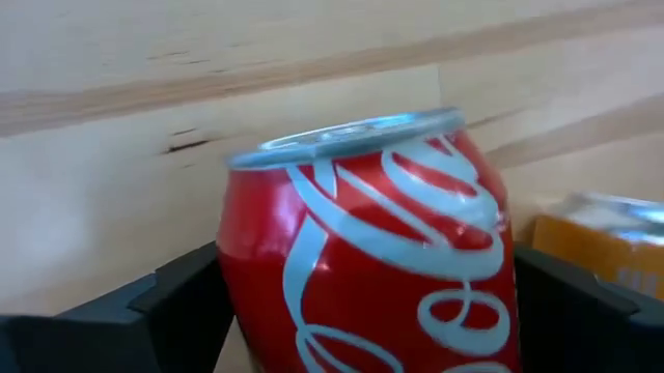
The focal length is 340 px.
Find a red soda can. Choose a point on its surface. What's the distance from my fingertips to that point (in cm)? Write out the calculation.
Where the fingertips would meet: pixel (365, 248), depth ≈ 11.0 cm
Red soda can: pixel (362, 258), depth ≈ 6.2 cm
Forward = object depth - fingertip depth = 6.2 - 11.0 = -4.8 cm
Right of the fingertips ≈ -0.5 cm
Down from the fingertips ≈ -0.6 cm
Total distance = √(forward² + right² + down²) = √((-4.8)² + (-0.5)² + (-0.6)²) = 4.9 cm
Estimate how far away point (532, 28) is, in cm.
11.0
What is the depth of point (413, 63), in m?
0.102
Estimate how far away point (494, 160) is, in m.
0.116
